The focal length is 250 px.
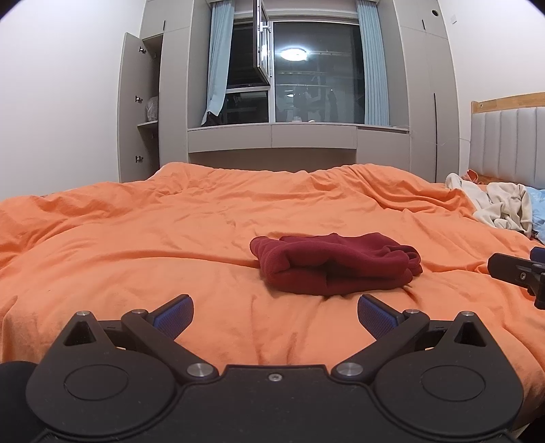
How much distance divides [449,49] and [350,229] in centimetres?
233.2

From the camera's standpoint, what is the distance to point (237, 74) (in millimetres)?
2285

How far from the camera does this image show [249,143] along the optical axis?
1.88 m

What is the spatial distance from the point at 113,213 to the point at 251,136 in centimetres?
136.3

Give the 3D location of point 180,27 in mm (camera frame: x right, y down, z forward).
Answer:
(-849, -1826, 1572)

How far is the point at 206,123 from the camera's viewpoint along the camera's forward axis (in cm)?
202.0

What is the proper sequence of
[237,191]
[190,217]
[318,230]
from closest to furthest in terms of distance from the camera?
[318,230] < [190,217] < [237,191]

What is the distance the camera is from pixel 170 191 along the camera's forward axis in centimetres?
113.0

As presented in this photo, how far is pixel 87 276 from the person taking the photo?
0.23 meters

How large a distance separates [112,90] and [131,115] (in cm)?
32.8

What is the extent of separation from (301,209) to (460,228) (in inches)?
20.34

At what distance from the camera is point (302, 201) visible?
0.95 m

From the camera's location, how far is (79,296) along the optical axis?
18.9cm

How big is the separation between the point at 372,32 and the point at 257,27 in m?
1.21

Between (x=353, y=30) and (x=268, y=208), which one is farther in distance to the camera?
(x=353, y=30)

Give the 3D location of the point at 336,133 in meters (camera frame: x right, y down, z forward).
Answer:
(0.468, -0.778, 1.815)

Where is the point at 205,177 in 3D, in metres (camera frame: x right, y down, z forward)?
(-0.381, -0.306, 1.322)

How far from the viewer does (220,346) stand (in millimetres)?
182

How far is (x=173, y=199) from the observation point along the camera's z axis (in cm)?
103.2

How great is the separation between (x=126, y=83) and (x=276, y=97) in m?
1.56

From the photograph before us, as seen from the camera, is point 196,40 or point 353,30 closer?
point 196,40

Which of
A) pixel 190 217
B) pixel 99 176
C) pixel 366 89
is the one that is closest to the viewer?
pixel 190 217

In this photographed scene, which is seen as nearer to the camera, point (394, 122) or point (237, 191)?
point (237, 191)
